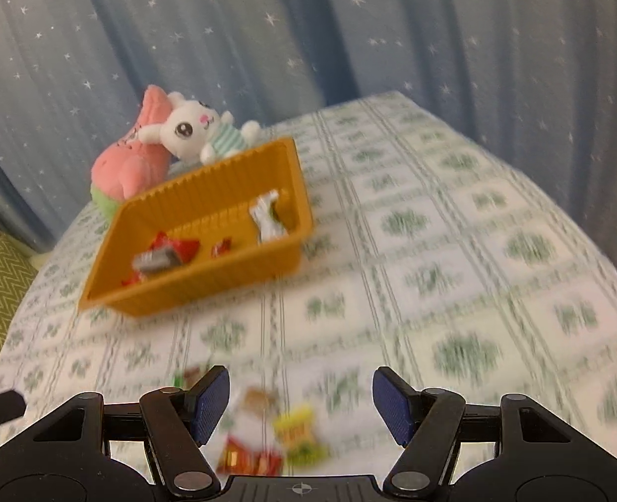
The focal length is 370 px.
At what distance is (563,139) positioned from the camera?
27.58 inches

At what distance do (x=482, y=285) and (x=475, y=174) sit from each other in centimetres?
18.2

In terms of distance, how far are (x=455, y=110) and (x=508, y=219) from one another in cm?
57.6

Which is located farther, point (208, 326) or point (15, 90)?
point (15, 90)

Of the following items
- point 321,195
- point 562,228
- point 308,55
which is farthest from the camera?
point 308,55

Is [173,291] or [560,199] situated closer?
[173,291]

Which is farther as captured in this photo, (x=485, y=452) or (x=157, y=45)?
(x=157, y=45)

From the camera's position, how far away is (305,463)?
22.4 centimetres

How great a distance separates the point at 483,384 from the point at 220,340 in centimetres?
23.5

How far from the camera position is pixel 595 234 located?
0.957 meters

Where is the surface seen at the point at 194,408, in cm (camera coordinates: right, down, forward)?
(-3.0, 4.1, 8.9)

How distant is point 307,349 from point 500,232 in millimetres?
221

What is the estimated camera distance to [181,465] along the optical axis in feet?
0.189

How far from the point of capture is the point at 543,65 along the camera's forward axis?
62.1 centimetres

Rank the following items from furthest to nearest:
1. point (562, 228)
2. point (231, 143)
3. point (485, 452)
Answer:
point (231, 143) > point (562, 228) > point (485, 452)

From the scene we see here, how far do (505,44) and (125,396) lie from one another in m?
0.919

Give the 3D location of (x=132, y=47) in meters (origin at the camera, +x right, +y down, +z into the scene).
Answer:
(-0.463, -0.555, 0.806)

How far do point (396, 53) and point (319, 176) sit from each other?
1.388 ft

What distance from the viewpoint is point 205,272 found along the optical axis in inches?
13.87

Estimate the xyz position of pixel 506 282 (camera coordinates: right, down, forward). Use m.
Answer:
(0.172, 0.024, 0.289)

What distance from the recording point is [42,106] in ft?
2.833

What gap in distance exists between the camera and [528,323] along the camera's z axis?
9.90 inches

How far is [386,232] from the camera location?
387 mm
